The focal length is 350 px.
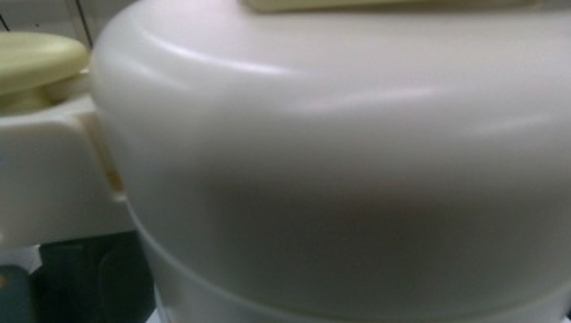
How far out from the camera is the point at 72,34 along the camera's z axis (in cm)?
119.9

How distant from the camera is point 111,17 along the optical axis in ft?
4.066

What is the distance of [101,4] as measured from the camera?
3.938ft

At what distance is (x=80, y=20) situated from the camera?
1187 millimetres

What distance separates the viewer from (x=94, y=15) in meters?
1.205
